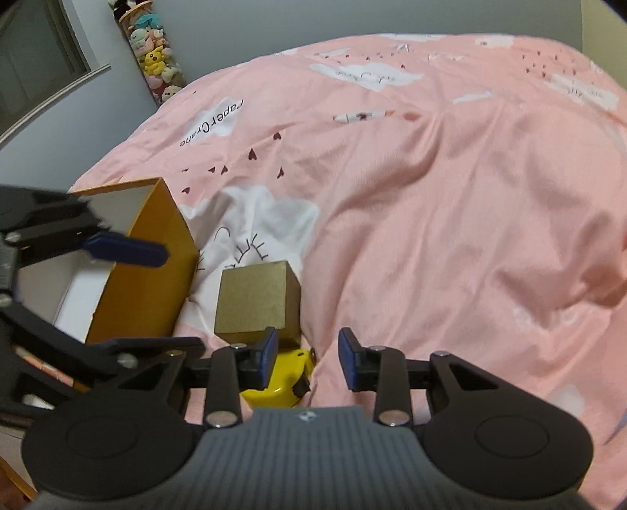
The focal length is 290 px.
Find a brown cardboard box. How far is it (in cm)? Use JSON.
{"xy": [258, 296], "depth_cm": 22.2}
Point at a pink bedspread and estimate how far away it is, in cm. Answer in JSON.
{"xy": [438, 188], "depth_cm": 23.1}
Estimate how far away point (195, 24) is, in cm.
138.4
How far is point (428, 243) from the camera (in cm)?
21.4
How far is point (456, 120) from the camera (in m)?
0.232
